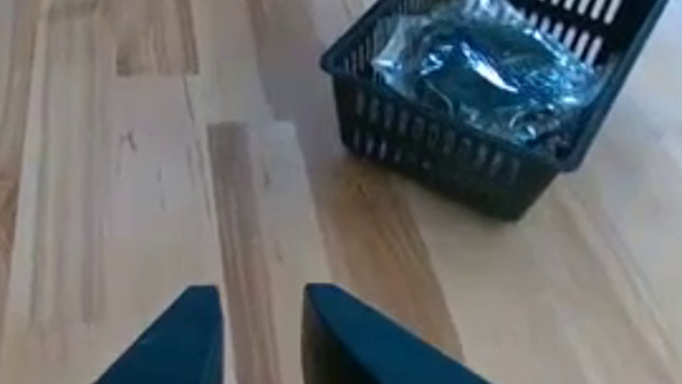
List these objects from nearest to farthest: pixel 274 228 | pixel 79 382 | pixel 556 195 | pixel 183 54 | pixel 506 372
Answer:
pixel 79 382, pixel 506 372, pixel 274 228, pixel 556 195, pixel 183 54

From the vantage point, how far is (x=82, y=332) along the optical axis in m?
0.306

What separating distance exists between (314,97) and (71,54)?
13.2 centimetres

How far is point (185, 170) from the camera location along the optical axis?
37.4 centimetres

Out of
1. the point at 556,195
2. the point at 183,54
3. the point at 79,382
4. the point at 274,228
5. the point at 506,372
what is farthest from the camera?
the point at 183,54

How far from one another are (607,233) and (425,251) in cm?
8.3

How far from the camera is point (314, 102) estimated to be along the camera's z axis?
421mm

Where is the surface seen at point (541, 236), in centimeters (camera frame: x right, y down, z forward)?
(8.4, 1.9, 37.7)

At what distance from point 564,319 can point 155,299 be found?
0.162 metres

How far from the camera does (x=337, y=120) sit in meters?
0.414

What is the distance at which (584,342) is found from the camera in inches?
13.36

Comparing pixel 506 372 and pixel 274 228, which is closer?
pixel 506 372

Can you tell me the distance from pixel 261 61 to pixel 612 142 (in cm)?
17.9

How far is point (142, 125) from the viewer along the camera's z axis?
0.392 meters

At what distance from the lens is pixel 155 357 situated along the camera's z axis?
0.080 m

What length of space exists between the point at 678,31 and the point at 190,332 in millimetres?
477

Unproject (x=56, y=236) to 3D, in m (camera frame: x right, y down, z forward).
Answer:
(-0.121, 0.019, 0.337)

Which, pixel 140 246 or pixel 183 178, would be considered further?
pixel 183 178

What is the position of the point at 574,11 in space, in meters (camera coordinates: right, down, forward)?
(0.117, -0.093, 0.446)

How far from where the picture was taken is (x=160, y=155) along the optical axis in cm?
37.8

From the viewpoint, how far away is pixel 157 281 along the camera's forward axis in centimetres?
32.8

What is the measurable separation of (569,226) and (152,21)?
0.795ft

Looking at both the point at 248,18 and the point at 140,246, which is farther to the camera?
the point at 248,18
